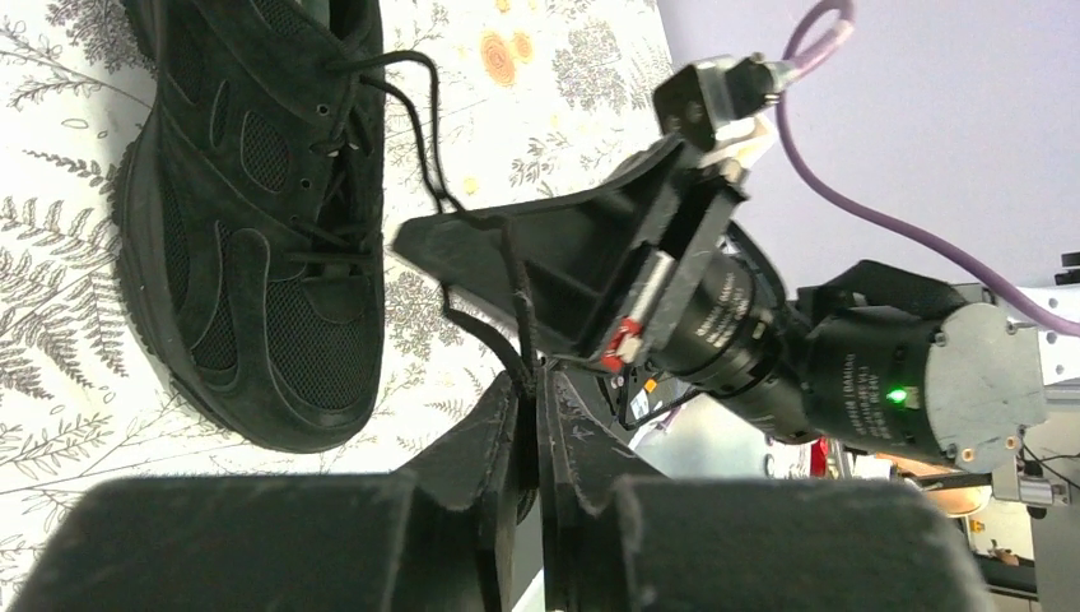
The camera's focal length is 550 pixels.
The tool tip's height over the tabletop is 193 millimeters.
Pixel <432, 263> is 133 millimeters above the tabletop.
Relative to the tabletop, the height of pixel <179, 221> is 41 millimeters.
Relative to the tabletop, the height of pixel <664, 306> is 198 millimeters.
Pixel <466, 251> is 140 millimeters above the tabletop.
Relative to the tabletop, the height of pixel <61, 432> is 0 millimeters.
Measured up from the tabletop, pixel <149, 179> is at 33 millimeters.
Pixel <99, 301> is 0 millimeters above the tabletop.
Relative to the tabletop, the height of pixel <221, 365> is 44 millimeters.
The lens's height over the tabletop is 290 millimeters.
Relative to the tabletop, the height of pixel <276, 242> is 68 millimeters.
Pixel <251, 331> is 56 millimeters above the tabletop.
